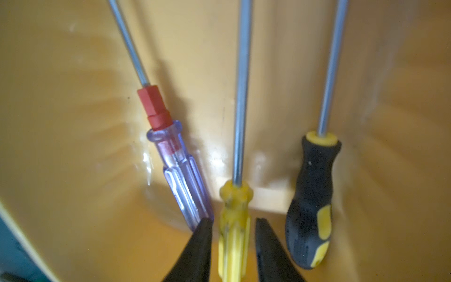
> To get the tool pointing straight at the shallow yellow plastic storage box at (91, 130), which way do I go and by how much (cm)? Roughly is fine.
Left: 7 centimeters / up: 5 centimeters
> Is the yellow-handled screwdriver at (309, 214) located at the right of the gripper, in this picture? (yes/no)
Yes
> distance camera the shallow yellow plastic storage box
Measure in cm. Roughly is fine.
9 centimeters
